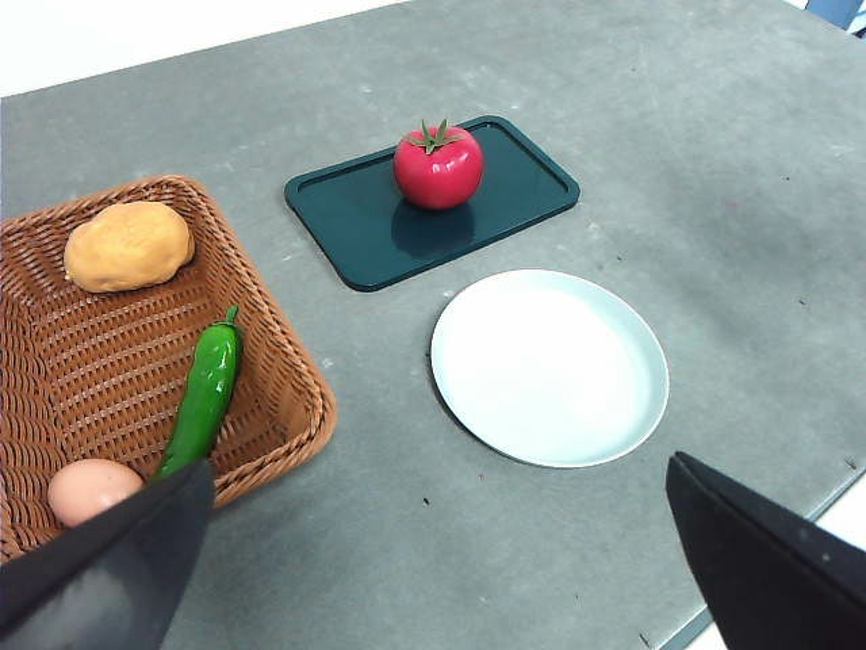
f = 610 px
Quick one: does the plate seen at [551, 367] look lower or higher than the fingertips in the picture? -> higher
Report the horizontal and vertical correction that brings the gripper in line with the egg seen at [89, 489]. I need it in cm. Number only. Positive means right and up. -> (-20.8, -14.6)
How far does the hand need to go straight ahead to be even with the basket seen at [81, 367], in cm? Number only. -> 31.1
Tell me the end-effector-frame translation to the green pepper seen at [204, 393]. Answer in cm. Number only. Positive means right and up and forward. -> (-16.2, -11.8, 27.0)
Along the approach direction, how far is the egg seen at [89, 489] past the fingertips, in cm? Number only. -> 20.1
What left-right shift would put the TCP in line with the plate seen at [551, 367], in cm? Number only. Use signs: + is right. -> 8.6
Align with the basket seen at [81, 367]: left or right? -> left
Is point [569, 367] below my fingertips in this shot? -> no
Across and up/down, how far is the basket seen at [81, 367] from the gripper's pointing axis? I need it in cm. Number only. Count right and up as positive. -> (-26.8, -11.8)
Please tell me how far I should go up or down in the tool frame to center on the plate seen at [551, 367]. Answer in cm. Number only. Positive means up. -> -13.3
